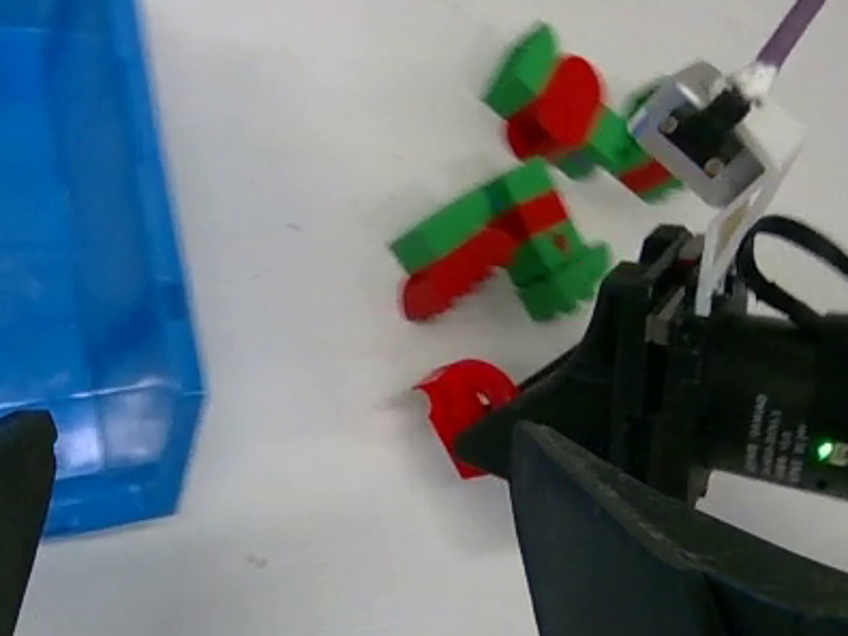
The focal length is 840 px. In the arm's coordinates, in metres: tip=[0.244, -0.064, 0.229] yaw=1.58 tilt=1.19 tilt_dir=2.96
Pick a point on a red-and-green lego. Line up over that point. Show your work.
Red-and-green lego: pixel (512, 225)
Spot straight below the gripper: (93, 501)
Offset right in the picture: about 0.214 m
Offset up in the picture: about 0.155 m
Picture right, in the arm's axes = (cos(yaw), sin(yaw)) = (cos(1.58), sin(1.58)) = (-0.009, 1.000)
Picture up, in the arm's axes = (-sin(yaw), cos(yaw)) = (-1.000, -0.009)
Move = offset right * picture right + offset up * picture up = 0.214 * (-0.009, 1.000) + 0.155 * (-1.000, -0.009) = (-0.157, 0.213) m
Target = tip + move = (0.244, -0.064) + (-0.157, 0.213) = (0.087, 0.149) m
Length of the move = sqrt((-0.157)^2 + 0.213^2) = 0.265 m
Already lined up (within 0.02 m)? 0.265 >= 0.02, so no
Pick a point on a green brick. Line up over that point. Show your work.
Green brick: pixel (527, 67)
Spot straight below the gripper: (93, 501)
Offset right in the picture: about 0.223 m
Offset up in the picture: about 0.247 m
Picture right, in the arm's axes = (cos(yaw), sin(yaw)) = (cos(1.58), sin(1.58)) = (-0.009, 1.000)
Picture up, in the arm's axes = (-sin(yaw), cos(yaw)) = (-1.000, -0.009)
Move = offset right * picture right + offset up * picture up = 0.223 * (-0.009, 1.000) + 0.247 * (-1.000, -0.009) = (-0.249, 0.221) m
Target = tip + move = (0.244, -0.064) + (-0.249, 0.221) = (-0.005, 0.157) m
Length of the move = sqrt((-0.249)^2 + 0.221^2) = 0.333 m
Already lined up (within 0.02 m)? 0.333 >= 0.02, so no
